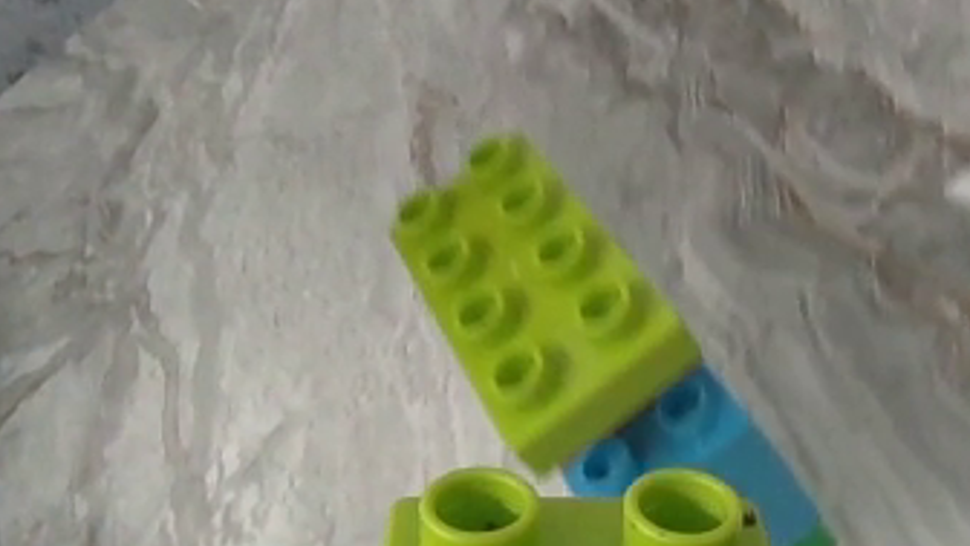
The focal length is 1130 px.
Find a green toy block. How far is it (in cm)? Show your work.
Position in the image: (558, 330)
Edges: (460, 353), (611, 237)
Size in the image = √((611 - 460)² + (353 - 237)²) = 190 px
Actual size ≈ 3.0 cm
Depth = focal length · actual size / size in the image = 1130 · 3.0 / 190 = 17.8 cm
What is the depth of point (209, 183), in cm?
47.4
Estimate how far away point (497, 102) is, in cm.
41.0
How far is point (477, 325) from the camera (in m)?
0.183
